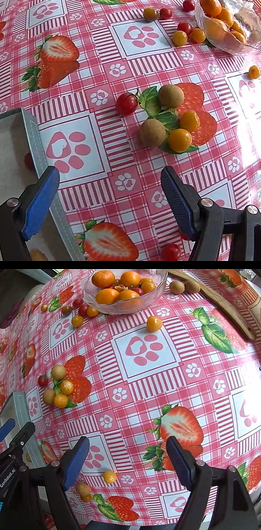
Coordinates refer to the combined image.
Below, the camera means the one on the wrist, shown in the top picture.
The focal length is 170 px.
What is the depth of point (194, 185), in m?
0.154
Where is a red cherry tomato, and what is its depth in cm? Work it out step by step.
Location: (126, 104)
Edge pixels: (115, 105), (139, 102)
Span in pixels = sqrt((139 - 115)^2 + (105 - 102)^2) = 24 px
Physical span ≈ 2.4 cm
Distance = focal length * physical span / span in pixels = 170 * 2.4 / 24 = 17.0 cm
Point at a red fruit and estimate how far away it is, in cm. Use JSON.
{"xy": [28, 161], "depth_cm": 15.3}
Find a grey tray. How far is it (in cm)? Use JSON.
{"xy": [34, 134], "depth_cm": 15.6}
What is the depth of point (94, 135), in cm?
17.5
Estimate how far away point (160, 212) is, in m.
0.151
